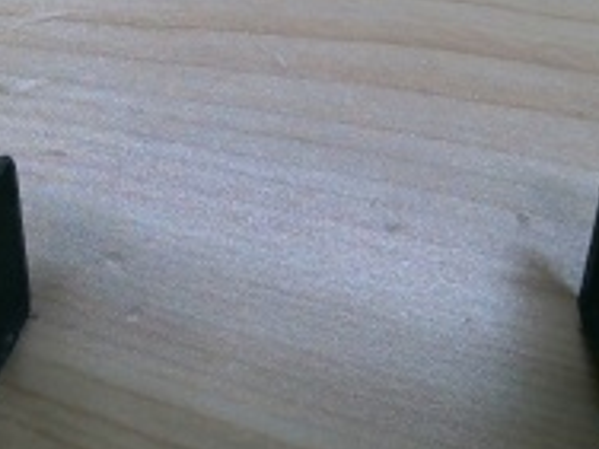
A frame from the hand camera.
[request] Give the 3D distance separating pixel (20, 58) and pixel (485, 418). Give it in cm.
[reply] About 9 centimeters, straight-line.
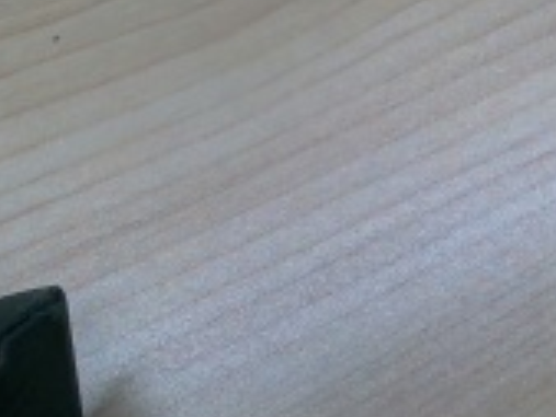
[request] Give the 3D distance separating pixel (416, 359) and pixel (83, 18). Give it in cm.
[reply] About 9 centimeters, straight-line.
